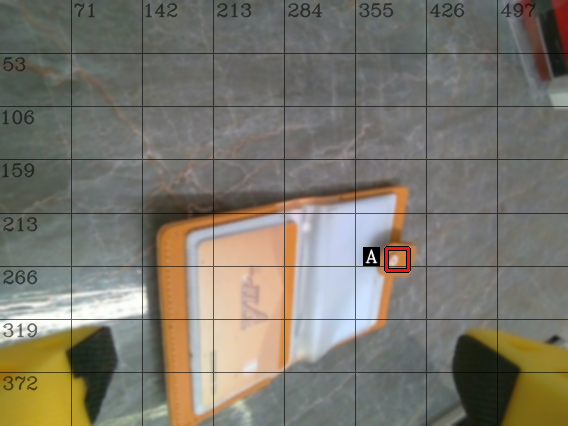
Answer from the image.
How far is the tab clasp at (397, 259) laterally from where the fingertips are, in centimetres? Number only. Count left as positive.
-6.9
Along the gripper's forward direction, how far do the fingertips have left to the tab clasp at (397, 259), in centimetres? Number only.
11.2
